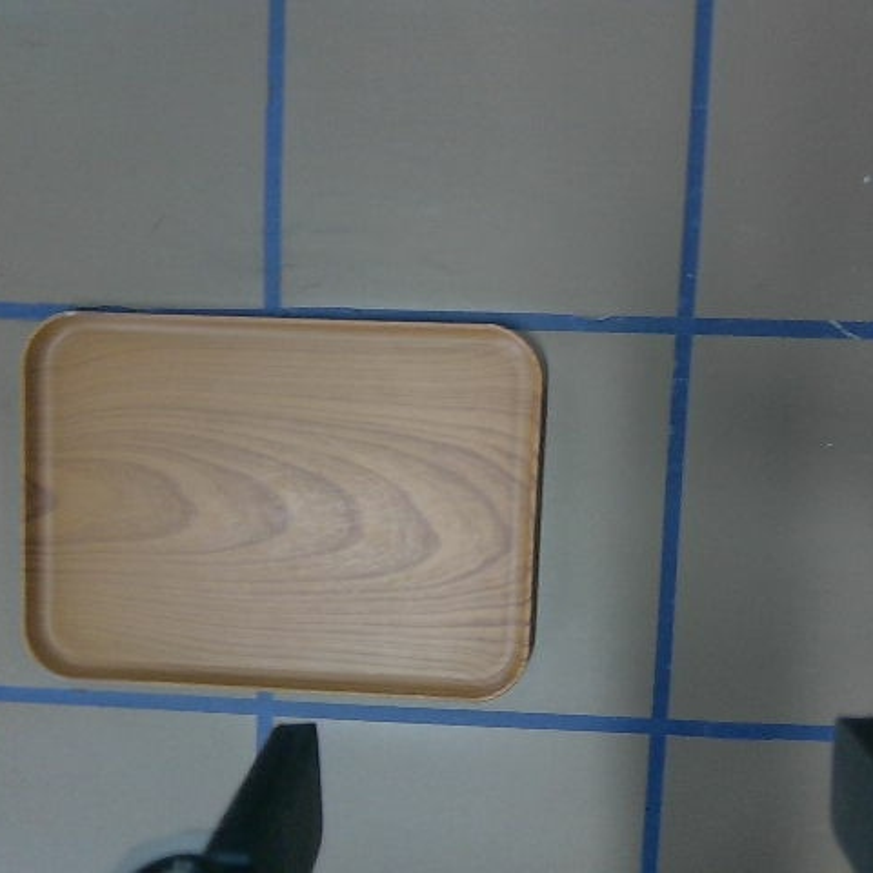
Give your best guess for how wide the tray is. Give it in cm. Tell me briefly.
Answer:
The real width of the tray is roughly 31.4 centimeters.
